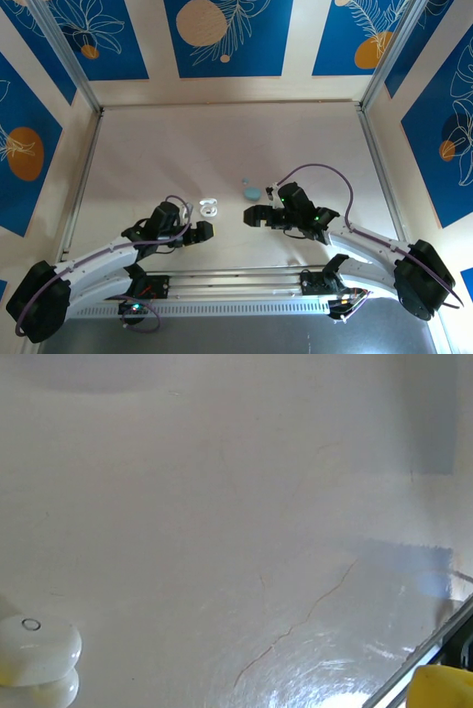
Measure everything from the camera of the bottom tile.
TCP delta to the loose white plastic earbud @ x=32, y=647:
4 cm to the left / 1 cm up / 1 cm forward
